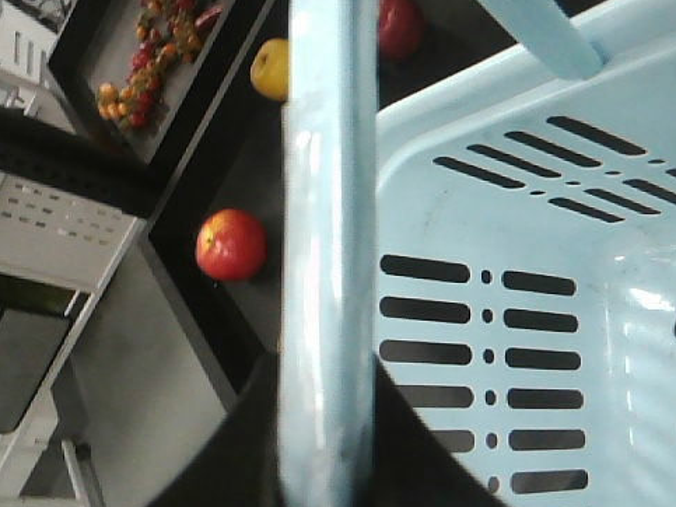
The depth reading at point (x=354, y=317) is 86 millimeters.
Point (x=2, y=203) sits 1620 millimeters from the camera.
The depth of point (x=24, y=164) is 928 millimeters.
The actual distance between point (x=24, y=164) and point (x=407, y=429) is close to 952 millimeters.
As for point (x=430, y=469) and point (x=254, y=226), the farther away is point (x=254, y=226).
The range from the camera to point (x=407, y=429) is 92 millimeters.
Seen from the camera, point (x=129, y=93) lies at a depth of 1340 millimeters.
